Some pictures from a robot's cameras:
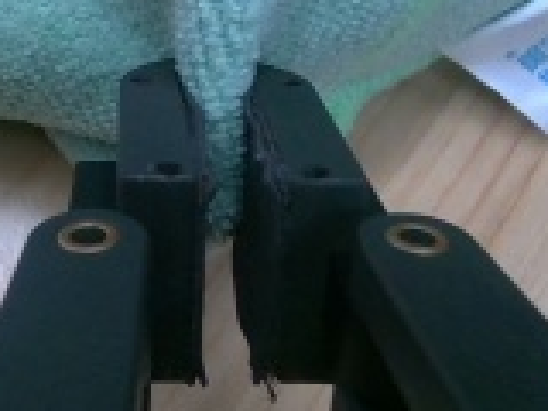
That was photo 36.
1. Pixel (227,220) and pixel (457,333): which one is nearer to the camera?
Looks like pixel (457,333).
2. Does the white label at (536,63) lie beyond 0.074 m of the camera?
Yes.
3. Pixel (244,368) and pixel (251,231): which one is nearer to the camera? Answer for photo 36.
Pretty sure it's pixel (251,231).
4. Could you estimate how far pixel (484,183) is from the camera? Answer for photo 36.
I'd say 0.154 m.
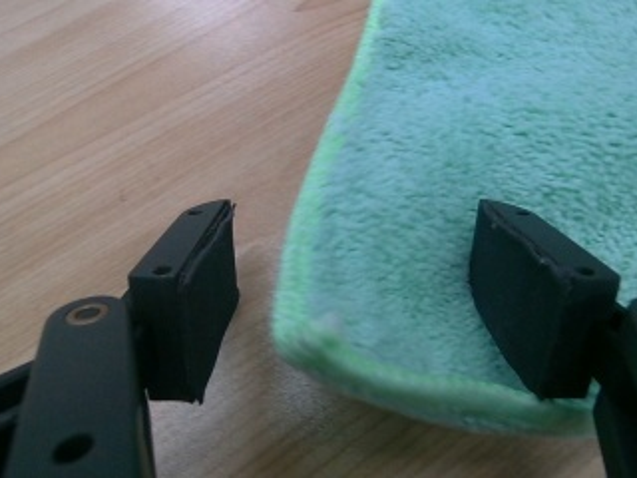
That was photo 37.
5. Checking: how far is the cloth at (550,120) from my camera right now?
Estimated at 0.111 m.
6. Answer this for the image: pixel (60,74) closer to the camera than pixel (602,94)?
No.
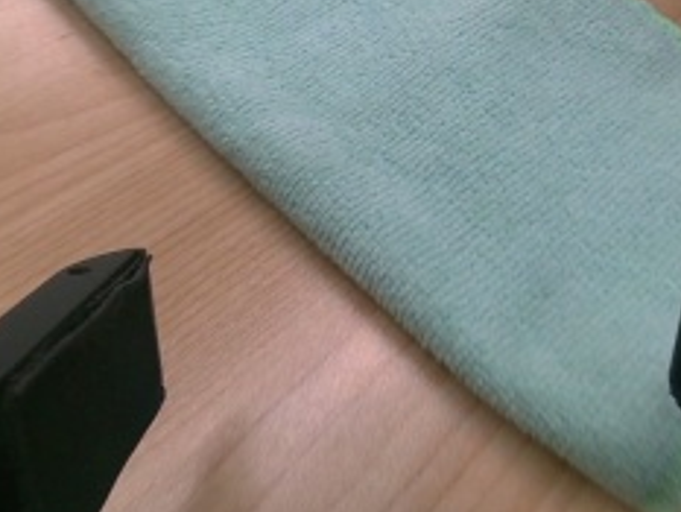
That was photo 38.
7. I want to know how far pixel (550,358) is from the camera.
Looks like 0.135 m.
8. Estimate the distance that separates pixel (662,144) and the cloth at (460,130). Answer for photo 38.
I get 0.054 m.
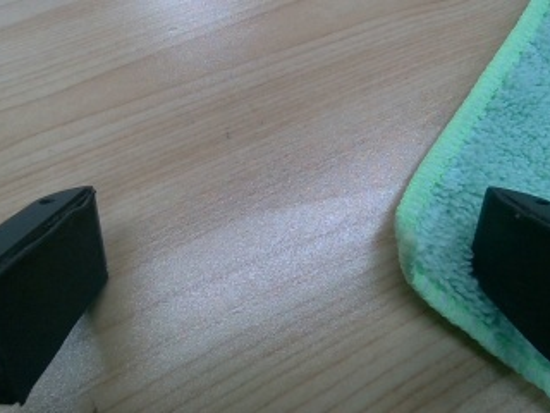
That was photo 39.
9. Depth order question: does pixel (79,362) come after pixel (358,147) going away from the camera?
No.
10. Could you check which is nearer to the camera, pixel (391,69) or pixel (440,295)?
That's pixel (440,295).
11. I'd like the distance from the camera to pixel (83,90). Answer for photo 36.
The camera is 0.102 m from pixel (83,90).
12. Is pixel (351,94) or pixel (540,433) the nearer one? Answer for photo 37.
It looks like pixel (540,433) is nearer.
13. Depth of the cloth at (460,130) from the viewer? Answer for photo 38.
Roughly 0.166 m.
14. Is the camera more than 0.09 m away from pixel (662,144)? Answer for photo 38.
Yes.
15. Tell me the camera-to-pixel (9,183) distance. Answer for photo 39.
I'd say 0.102 m.
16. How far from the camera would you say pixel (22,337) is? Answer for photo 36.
The depth is 0.060 m.
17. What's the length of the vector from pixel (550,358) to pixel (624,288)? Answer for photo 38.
About 0.027 m apart.
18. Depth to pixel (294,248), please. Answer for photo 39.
It's roughly 0.099 m from the lens.
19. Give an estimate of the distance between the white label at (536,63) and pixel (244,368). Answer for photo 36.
I'd say 0.086 m.
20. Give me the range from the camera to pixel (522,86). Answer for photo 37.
Approximately 0.118 m.
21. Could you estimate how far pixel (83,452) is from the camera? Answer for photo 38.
Looks like 0.077 m.
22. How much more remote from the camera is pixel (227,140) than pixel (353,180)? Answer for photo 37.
Approximately 0.024 m.
